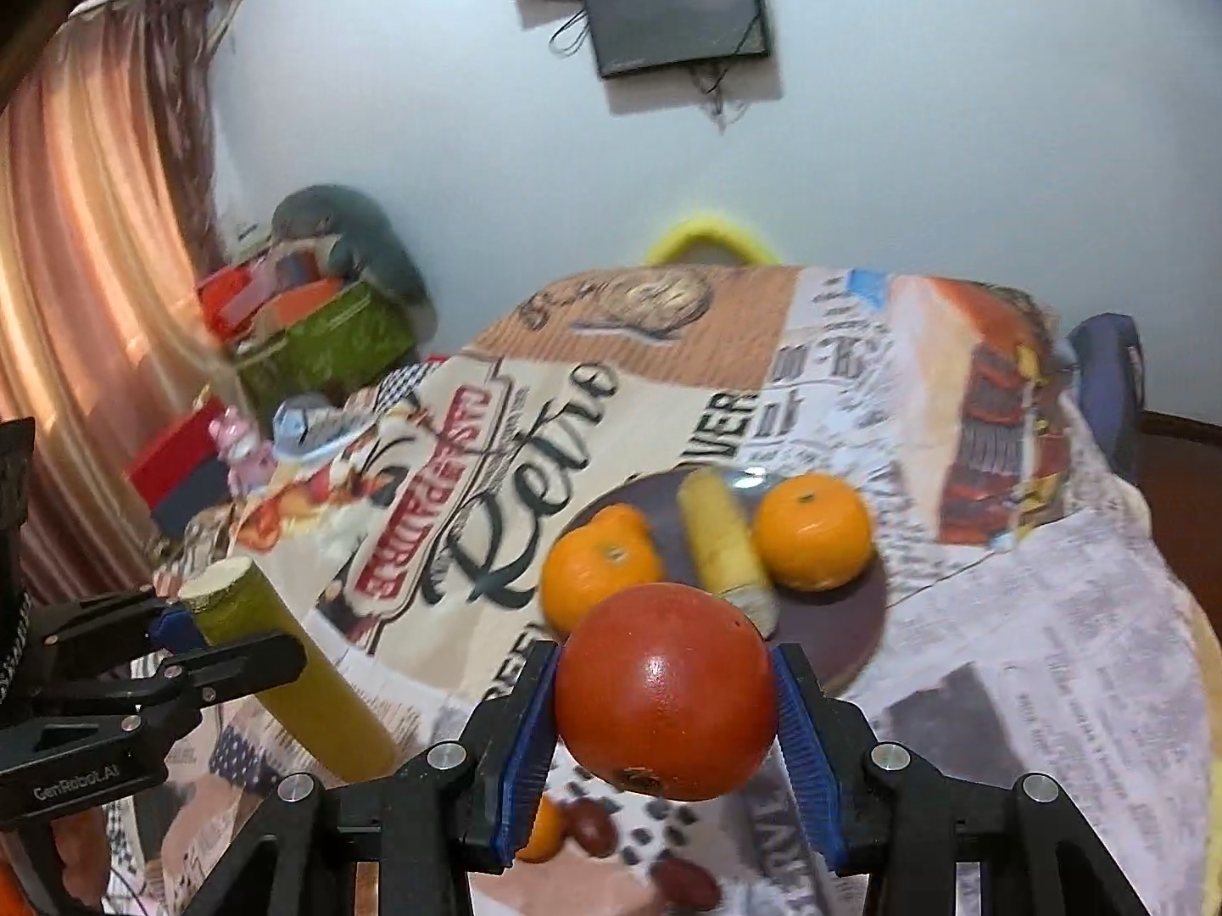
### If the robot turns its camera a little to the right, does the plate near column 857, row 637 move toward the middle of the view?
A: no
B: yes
B

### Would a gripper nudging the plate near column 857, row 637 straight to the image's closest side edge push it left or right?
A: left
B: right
B

